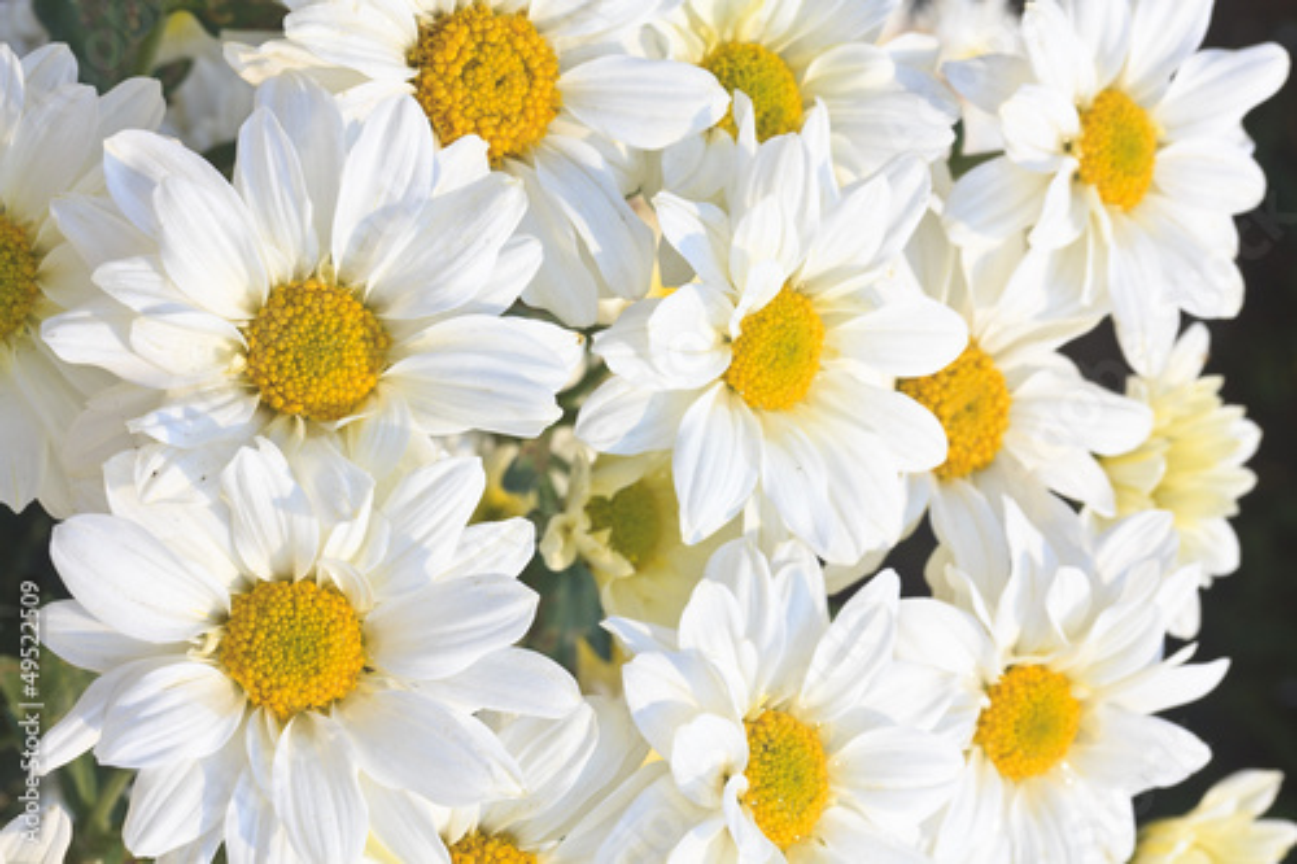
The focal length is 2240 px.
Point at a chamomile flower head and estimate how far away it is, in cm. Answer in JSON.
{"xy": [315, 284], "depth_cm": 25.0}
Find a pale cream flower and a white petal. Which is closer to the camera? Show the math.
Pale cream flower: at (1189, 465), depth ≈ 32.8 cm
White petal: at (488, 374), depth ≈ 24.4 cm
Compare the depths: 24.4 < 32.8
Closer: white petal
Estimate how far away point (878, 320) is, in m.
0.269
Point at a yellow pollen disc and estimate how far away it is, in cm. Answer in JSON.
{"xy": [291, 647], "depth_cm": 24.8}
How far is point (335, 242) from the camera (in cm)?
24.6
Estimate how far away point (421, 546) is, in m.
0.244
